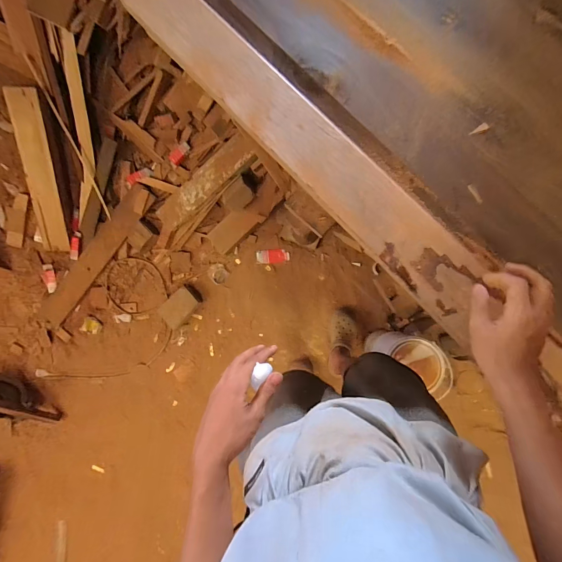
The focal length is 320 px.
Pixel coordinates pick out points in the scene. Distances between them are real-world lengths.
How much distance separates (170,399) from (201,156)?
1114 mm

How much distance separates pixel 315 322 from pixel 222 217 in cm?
62.7

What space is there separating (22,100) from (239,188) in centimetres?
91.4

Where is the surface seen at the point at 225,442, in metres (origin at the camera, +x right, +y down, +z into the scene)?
(-0.062, 0.182, 0.361)

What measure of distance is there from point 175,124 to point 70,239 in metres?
0.723

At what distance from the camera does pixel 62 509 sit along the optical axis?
158.3 centimetres

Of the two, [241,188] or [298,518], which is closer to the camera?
[298,518]

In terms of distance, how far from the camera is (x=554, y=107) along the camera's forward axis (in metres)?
0.531

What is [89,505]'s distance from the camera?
159.1 centimetres

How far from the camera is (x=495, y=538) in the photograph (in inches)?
11.28

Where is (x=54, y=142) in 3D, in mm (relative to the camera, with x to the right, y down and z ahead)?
(-950, -579, 1343)

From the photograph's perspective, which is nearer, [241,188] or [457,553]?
[457,553]

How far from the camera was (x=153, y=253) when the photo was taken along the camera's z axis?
4.916ft

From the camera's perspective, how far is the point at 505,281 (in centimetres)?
38.6

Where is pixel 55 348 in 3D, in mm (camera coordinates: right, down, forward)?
(-1104, 331, 1567)

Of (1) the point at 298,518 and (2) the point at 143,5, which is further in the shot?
(2) the point at 143,5

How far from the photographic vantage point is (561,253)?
507mm

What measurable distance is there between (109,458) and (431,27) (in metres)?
1.955

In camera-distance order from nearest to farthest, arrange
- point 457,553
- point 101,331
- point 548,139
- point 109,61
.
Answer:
point 457,553 < point 548,139 < point 109,61 < point 101,331

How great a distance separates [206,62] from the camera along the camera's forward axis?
0.590m

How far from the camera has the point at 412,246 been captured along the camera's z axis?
1.691ft

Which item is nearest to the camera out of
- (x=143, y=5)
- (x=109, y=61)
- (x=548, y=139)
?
(x=548, y=139)

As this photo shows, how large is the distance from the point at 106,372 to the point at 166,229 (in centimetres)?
74.3
